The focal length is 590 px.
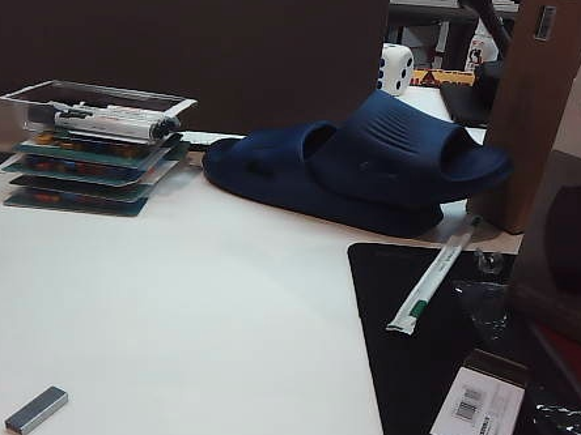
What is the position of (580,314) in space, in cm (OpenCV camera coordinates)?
(19.9, 6.7, 41.5)

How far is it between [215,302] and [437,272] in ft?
0.613

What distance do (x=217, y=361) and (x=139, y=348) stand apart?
53mm

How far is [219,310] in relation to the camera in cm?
43.3

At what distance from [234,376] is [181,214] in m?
0.251

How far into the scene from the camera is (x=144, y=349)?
0.382 m

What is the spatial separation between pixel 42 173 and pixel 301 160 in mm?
253

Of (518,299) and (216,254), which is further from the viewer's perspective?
(216,254)

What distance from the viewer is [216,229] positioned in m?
0.561

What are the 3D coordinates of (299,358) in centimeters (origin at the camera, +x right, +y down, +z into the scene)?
(0.6, 9.3, 38.8)

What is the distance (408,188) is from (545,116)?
0.143 meters

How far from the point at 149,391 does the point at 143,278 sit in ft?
0.441

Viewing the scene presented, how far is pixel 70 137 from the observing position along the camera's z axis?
604 mm

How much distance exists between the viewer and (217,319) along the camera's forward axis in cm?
42.2

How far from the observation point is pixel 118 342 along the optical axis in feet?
1.269

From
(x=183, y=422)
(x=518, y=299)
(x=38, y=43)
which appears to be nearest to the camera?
(x=183, y=422)

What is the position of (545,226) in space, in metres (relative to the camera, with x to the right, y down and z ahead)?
(0.177, 0.007, 0.424)

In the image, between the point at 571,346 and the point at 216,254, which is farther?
the point at 216,254

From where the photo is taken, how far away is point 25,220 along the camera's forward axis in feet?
1.781

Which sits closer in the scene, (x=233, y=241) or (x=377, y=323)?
(x=377, y=323)

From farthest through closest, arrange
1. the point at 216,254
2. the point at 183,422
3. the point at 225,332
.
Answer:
1. the point at 216,254
2. the point at 225,332
3. the point at 183,422

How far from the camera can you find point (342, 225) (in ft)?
1.953

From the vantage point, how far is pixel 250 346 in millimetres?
396
